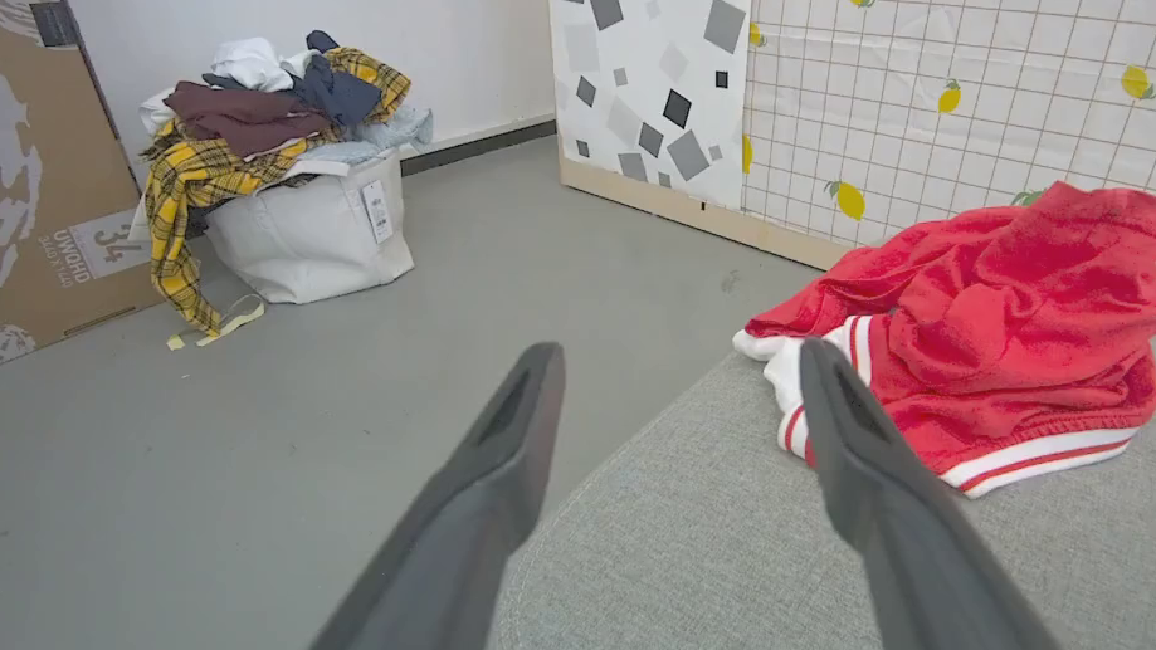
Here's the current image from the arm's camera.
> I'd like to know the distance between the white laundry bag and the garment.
115.0cm
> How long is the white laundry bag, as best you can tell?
34.2cm
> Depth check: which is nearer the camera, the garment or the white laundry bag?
the garment
